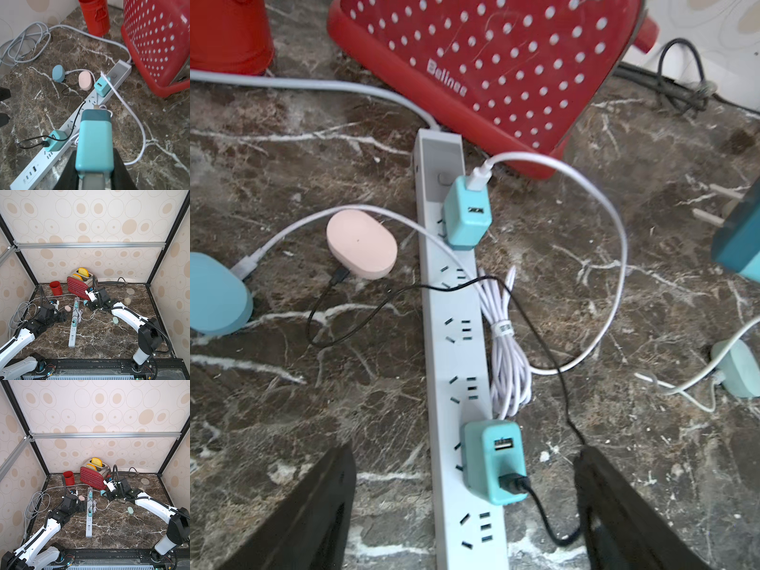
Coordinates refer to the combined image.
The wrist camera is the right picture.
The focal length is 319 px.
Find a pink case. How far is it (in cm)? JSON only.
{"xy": [361, 244], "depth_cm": 25.7}
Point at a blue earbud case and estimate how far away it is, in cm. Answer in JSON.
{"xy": [202, 294], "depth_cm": 21.2}
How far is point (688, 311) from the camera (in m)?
0.38
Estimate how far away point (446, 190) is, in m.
0.29
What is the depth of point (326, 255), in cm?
27.1
